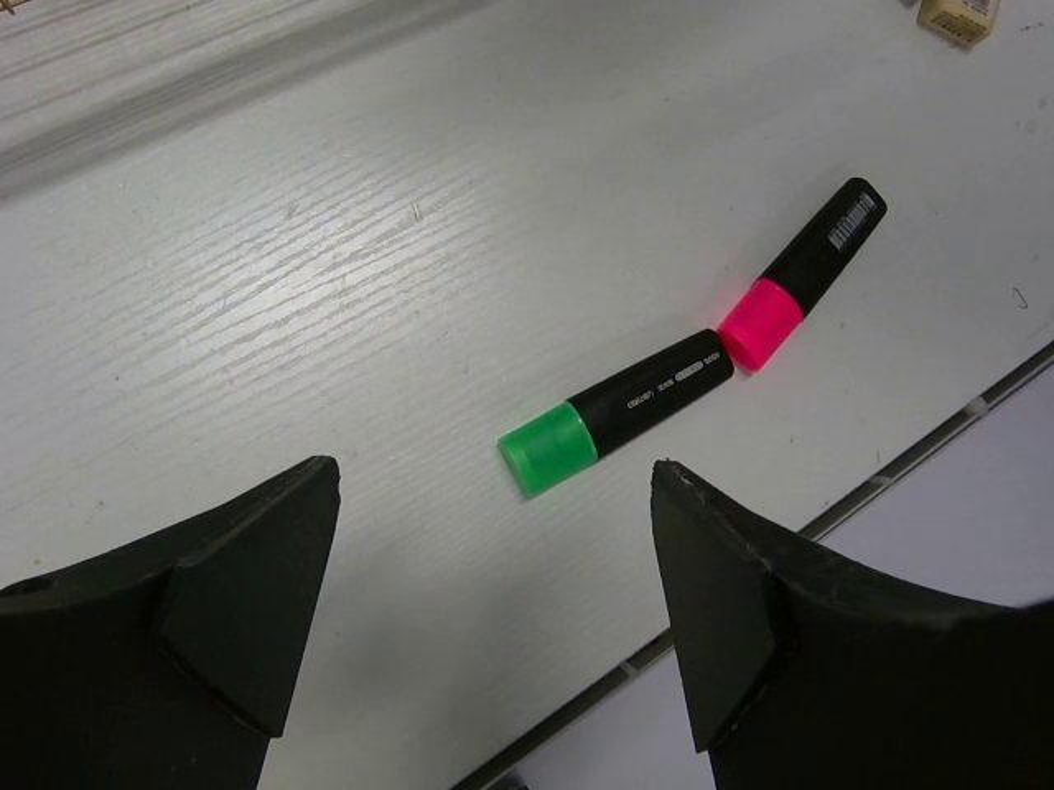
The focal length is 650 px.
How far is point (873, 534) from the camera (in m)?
0.299
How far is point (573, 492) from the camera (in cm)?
27.0
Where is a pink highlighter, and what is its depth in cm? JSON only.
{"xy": [784, 295], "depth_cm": 27.7}
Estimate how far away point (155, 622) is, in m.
0.076
